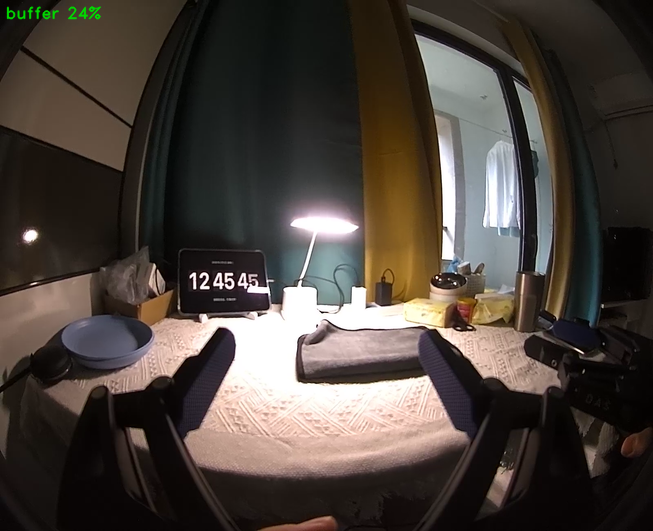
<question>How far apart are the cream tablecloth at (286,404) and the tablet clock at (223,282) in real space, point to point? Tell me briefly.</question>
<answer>Just about 42.3 cm.</answer>
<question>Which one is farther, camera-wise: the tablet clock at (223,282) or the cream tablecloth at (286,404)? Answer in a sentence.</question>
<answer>The tablet clock is more distant.</answer>
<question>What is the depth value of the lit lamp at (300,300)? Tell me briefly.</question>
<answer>Close to 66.5 cm.</answer>
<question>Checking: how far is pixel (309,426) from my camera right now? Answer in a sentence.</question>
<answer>I'd say 24.5 cm.</answer>
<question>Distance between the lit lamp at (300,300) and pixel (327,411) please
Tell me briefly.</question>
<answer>Around 40.3 cm.</answer>
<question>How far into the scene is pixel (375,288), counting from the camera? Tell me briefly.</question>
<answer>Maybe 78.1 cm.</answer>
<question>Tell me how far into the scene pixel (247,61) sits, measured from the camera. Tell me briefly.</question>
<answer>Depth: 59.6 cm.</answer>
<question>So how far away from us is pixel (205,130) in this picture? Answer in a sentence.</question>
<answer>It's about 60.7 cm away.</answer>
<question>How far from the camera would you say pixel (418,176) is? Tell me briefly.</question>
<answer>Roughly 69.4 cm from the viewpoint.</answer>
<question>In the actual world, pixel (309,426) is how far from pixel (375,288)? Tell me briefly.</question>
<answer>Approximately 57.5 cm.</answer>
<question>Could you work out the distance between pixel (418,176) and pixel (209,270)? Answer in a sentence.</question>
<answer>That's roughly 66.3 cm.</answer>
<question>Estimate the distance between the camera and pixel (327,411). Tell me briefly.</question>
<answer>Around 27.8 cm.</answer>
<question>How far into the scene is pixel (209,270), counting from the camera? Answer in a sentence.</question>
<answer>It's roughly 61.3 cm from the lens.</answer>
